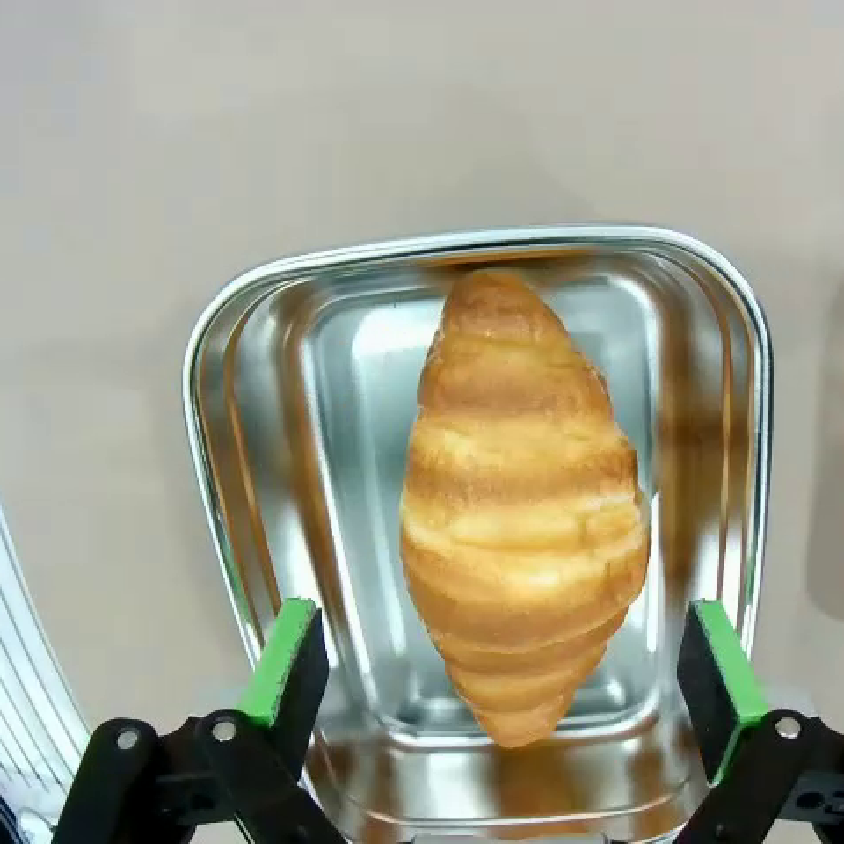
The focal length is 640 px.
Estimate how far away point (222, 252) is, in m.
0.173
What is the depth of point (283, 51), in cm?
15.5
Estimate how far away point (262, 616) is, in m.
0.154
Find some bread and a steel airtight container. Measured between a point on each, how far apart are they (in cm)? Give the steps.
Bread: at (523, 502), depth ≈ 14.7 cm
Steel airtight container: at (240, 405), depth ≈ 14.8 cm
Difference in the image plane ≈ 7.3 cm
Depth difference = 14.8 - 14.7 = 0.1 cm
Straight-line distance = sqrt(difference in the image plane^2 + depth difference^2) = sqrt(7.3^2 + 0.1^2) = 7.3 cm
